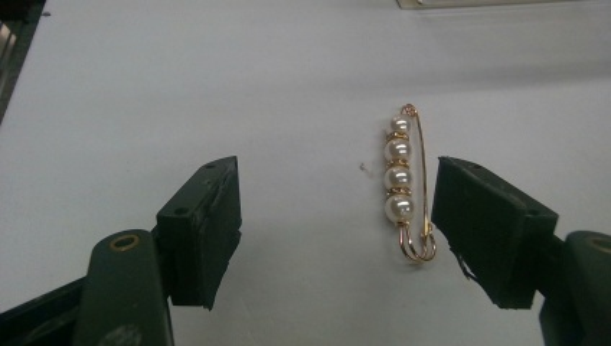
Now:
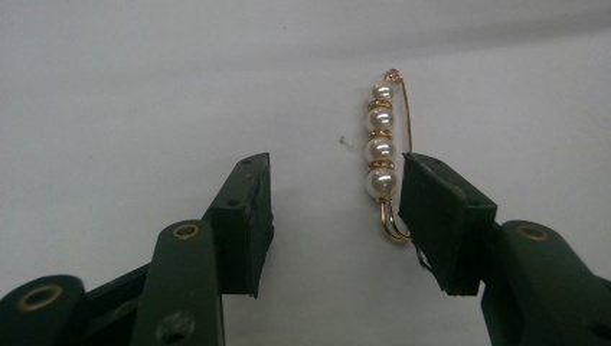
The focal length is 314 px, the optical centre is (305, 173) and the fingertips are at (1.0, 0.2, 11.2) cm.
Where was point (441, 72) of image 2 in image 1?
[452, 109]
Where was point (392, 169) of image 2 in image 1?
[410, 195]
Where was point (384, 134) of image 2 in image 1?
[402, 163]
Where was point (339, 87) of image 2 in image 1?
[359, 117]
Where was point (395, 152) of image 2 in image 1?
[412, 179]
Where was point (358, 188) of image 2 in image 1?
[377, 212]
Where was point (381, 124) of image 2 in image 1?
[399, 154]
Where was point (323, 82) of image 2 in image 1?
[344, 112]
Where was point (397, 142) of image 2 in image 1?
[413, 170]
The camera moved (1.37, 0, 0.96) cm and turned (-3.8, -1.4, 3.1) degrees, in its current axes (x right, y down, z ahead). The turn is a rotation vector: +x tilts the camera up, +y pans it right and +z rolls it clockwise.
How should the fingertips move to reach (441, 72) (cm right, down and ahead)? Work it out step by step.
Match in image 1: (452, 109)
Lens distortion: small
With the camera's turn undone = (452, 109) rotated by (3.8, 1.4, -3.1) degrees = (460, 78)
Disparity in x = 460 - 441 = 19 px
Pixels from centre = 460 - 305 = 155 px
Depth = (focal length * move right - pixels from centre * move ahead) / disparity = (314 * 1.37 - 155 * 0.96) / 19 = (430.18 - 148.8) / 19 = 281.38 / 19 = 14.8 cm
Right of the camera = (x - centre x) * depth / focal length = (441 - 305) * 14.8 / 314 = 6.4 cm
Down from the camera = (y - centre y) * depth / focal length = (72 - 173) * 14.8 / 314 = -4.8 cm
Offset = (right, down, depth) - fingertips = (6.4, -4.8, 14.8) - (1.0, 0.2, 11.2) = (5.4, -5.0, 3.6) cm
Is that point where the fingertips would close? no
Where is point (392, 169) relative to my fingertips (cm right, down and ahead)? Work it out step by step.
Match in image 1: (410, 195)
Lens distortion: small
With the camera's turn undone = (410, 195) rotated by (3.8, 1.4, -3.1) degrees = (419, 168)
Disparity in x = 419 - 392 = 27 px
Pixels from centre = 419 - 305 = 114 px
Depth = (focal length * move right - pixels from centre * move ahead) / disparity = (314 * 1.37 - 114 * 0.96) / 27 = (430.18 - 109.44) / 27 = 320.74 / 27 = 11.9 cm
Right of the camera = (x - centre x) * depth / focal length = (392 - 305) * 11.9 / 314 = 3.3 cm
Down from the camera = (y - centre y) * depth / focal length = (169 - 173) * 11.9 / 314 = -0.2 cm
Offset = (right, down, depth) - fingertips = (3.3, -0.2, 11.9) - (1.0, 0.2, 11.2) = (2.3, -0.4, 0.7) cm
Is that point where the fingertips would close? maybe
